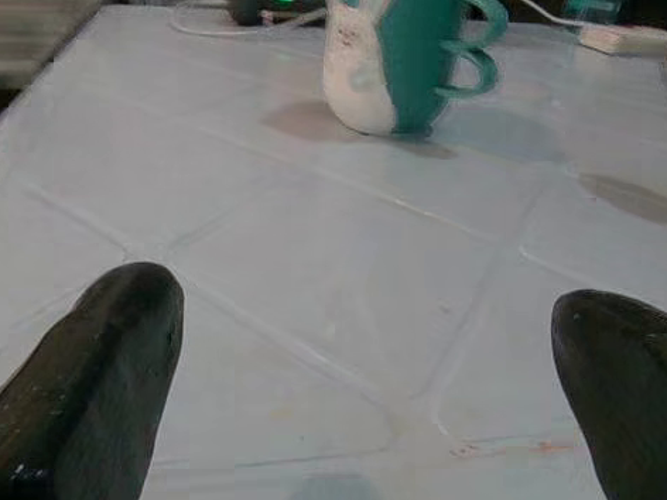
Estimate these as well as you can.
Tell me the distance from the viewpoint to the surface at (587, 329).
approximately 4 inches
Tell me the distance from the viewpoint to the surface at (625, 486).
approximately 3 inches
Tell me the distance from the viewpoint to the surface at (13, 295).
approximately 8 inches
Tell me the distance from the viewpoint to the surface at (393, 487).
approximately 5 inches
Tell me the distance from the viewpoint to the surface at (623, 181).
approximately 13 inches
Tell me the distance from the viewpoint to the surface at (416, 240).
approximately 10 inches
